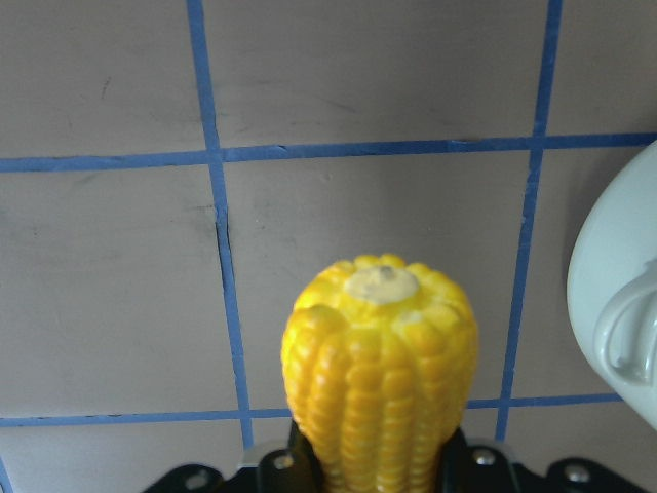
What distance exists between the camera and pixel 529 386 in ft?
1.426

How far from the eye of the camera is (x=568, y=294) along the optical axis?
373 mm

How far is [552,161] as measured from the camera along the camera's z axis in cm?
35.9

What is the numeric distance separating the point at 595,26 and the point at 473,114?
3.88 inches

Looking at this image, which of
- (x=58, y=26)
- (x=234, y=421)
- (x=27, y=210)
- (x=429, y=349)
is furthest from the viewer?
(x=234, y=421)

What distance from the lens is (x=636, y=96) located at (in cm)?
34.3

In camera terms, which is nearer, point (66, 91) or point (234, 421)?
point (66, 91)

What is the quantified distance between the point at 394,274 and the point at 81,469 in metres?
0.477

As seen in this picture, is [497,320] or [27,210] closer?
[27,210]

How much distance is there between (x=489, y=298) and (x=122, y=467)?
381 mm

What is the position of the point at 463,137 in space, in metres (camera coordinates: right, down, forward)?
(0.096, -0.080, 0.351)

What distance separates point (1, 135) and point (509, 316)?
16.58 inches

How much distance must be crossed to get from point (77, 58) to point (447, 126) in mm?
264

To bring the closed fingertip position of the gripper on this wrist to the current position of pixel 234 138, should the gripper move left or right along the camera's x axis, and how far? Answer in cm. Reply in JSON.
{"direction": "left", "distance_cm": 8.4}

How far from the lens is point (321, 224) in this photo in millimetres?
373

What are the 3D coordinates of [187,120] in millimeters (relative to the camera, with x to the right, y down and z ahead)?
(-105, -90, 342)

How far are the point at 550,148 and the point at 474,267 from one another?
108mm

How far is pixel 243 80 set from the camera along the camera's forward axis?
333mm

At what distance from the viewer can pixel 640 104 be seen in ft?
1.131

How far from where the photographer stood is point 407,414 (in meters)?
0.106

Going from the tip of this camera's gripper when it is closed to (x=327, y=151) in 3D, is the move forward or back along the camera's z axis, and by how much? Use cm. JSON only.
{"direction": "forward", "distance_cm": 19.2}

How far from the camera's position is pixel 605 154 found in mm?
358

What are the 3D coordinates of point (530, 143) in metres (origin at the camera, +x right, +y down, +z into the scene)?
(0.147, -0.076, 0.354)

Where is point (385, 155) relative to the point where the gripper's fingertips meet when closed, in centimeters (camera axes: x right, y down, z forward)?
(2.7, -12.6, 19.4)

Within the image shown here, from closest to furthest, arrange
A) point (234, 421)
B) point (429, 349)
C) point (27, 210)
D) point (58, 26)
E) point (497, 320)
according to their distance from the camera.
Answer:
point (429, 349)
point (58, 26)
point (27, 210)
point (497, 320)
point (234, 421)

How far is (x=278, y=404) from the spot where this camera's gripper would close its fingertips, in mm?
294

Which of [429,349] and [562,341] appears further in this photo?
[562,341]
